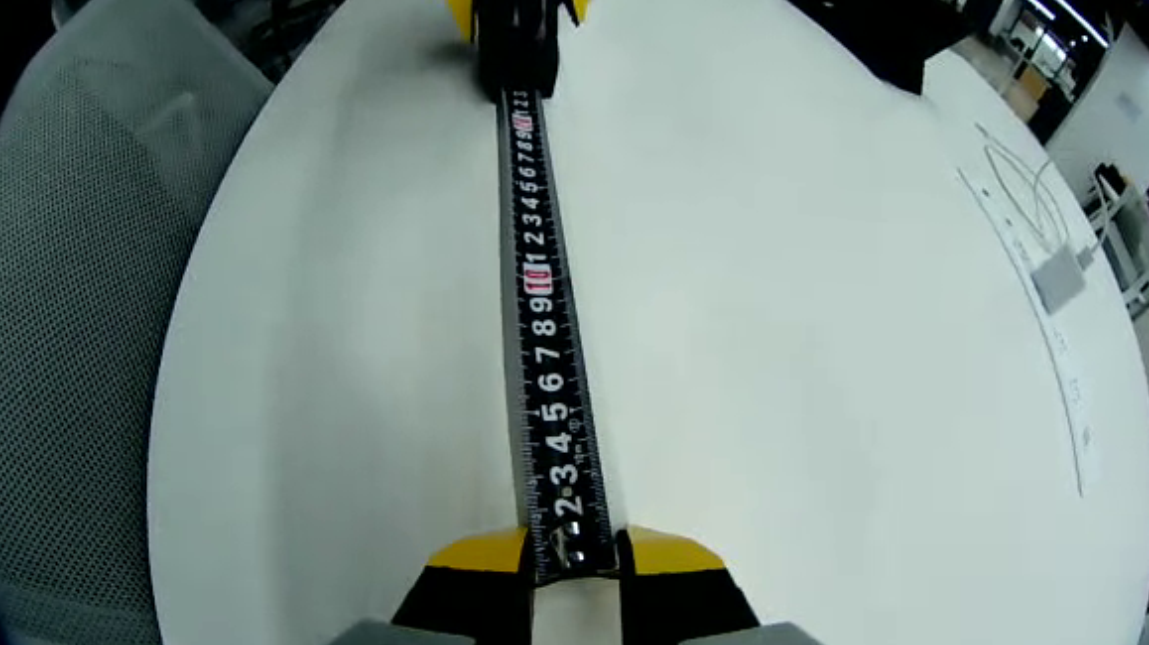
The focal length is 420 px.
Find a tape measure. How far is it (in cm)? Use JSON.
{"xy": [550, 405], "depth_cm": 13.5}
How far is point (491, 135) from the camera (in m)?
0.20
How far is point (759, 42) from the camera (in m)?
0.27
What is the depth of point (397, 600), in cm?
11.3
